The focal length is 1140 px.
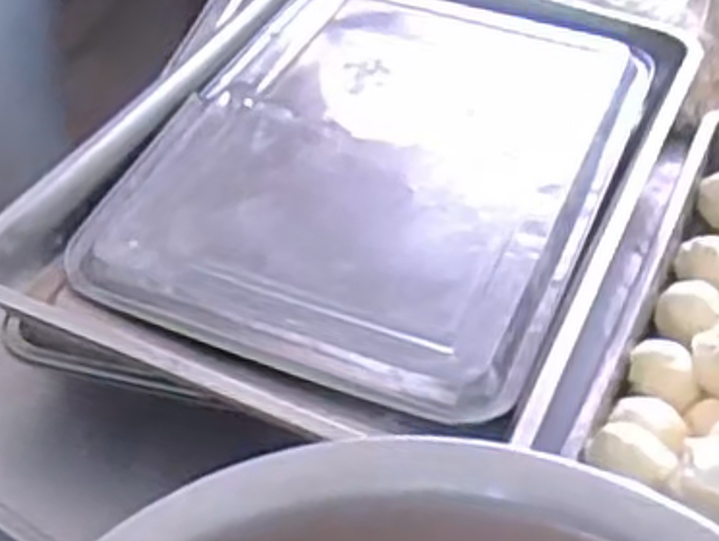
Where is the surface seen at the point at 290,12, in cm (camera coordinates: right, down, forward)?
(-6.5, -24.3, 107.3)

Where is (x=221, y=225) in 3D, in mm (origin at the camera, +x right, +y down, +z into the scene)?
(-103, -34, 846)

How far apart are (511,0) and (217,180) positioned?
398mm

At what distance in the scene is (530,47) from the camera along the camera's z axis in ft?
3.419

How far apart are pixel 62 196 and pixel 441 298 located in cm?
29.3

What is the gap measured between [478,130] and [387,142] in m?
0.085

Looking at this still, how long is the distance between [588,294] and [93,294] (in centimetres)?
34.6

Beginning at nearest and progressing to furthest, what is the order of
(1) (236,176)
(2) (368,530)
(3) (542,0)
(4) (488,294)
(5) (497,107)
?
(2) (368,530) < (4) (488,294) < (1) (236,176) < (5) (497,107) < (3) (542,0)

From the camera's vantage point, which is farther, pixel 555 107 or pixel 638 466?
pixel 555 107

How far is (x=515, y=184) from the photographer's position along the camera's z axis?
2.895 ft

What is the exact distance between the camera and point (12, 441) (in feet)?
2.569

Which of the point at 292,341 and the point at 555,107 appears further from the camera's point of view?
the point at 555,107

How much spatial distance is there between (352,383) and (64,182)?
27.7cm

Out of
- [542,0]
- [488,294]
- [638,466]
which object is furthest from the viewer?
[542,0]

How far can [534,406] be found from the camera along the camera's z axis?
706 mm

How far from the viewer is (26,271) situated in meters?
0.805

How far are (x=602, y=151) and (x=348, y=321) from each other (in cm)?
29.3

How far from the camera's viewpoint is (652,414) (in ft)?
2.539

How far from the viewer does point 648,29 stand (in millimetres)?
1075

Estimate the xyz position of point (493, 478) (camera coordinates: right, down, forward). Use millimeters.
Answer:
(66, 102, 567)

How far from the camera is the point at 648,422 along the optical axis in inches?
30.18

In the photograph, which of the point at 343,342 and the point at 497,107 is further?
the point at 497,107

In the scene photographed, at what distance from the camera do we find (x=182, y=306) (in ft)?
2.591
